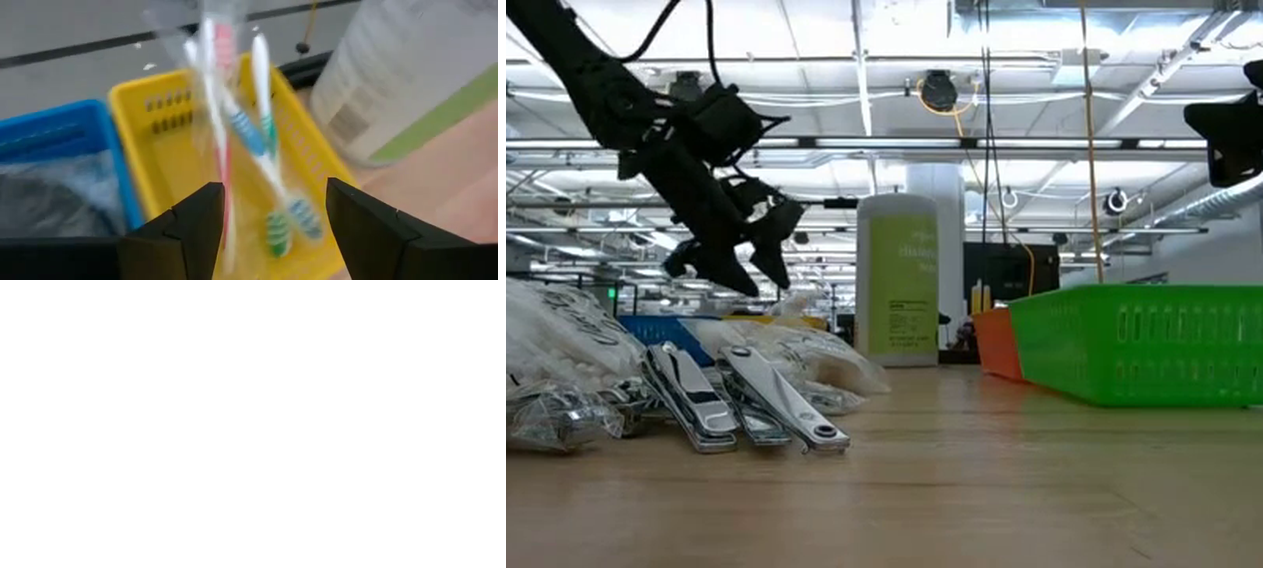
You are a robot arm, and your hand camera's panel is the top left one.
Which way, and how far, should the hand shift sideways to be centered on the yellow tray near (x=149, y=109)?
It comes to 8.3 cm to the left.
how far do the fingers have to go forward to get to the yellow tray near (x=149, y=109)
7.9 cm forward.
